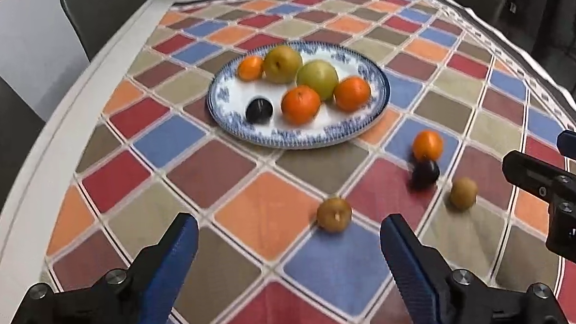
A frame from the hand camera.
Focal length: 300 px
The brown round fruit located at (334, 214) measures 0.026 m across.
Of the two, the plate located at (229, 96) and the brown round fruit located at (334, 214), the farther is the plate.
